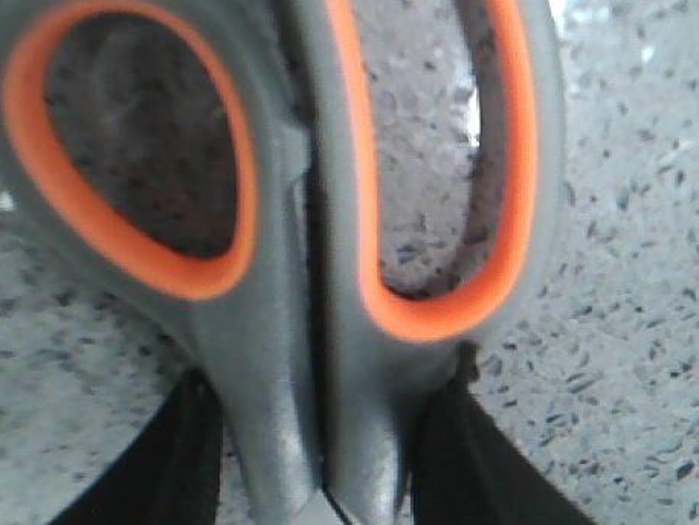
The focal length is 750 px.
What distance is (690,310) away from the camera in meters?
0.127

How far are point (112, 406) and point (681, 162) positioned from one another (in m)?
0.102

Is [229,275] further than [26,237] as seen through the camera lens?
No

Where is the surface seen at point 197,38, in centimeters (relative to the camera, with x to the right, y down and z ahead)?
(-2.0, -2.9, 9.7)

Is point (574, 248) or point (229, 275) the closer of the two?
point (229, 275)

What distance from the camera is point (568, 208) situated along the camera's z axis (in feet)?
0.398

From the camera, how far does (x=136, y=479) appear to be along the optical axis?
83 millimetres

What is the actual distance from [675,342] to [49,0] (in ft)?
0.362

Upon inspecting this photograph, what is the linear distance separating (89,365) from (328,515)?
0.161ft

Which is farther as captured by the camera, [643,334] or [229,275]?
[643,334]

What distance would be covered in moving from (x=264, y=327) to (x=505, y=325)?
0.039m

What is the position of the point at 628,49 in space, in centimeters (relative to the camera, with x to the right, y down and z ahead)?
(4.2, -3.2, 11.3)

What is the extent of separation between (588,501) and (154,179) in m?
0.094

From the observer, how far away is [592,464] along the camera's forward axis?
137 millimetres

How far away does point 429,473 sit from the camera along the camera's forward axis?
0.343 ft

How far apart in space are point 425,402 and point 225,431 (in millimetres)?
29

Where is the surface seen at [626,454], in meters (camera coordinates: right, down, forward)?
(0.048, 0.033, 0.136)

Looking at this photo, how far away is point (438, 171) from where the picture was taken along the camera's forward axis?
0.119 metres

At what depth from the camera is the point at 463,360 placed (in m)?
0.112

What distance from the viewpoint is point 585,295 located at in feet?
0.414

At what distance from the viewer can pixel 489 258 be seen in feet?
0.379
